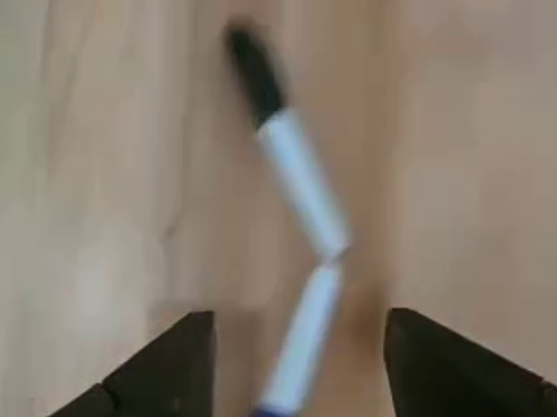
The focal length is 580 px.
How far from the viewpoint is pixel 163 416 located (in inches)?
2.56

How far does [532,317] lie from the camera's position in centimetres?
20.4

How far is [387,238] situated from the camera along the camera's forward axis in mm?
206

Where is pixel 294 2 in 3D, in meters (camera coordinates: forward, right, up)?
(0.219, 0.006, 0.076)

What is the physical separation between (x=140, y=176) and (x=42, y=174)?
3.5cm

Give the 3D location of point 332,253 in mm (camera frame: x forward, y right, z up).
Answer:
(202, 18, -16)

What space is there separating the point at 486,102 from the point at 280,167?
0.260 feet

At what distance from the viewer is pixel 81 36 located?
212mm

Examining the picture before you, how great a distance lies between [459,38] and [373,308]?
10.5 cm

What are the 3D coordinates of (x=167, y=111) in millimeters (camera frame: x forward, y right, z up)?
(209, -40, 35)

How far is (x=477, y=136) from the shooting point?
0.21 m

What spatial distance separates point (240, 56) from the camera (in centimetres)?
20.9

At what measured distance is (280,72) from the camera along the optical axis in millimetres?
214

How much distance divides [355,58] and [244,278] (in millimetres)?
90

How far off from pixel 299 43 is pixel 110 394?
0.17 metres

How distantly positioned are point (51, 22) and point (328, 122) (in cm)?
10.8

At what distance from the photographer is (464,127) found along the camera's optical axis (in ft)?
0.70

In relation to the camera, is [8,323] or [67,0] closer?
[8,323]

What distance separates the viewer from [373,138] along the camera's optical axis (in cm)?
21.2
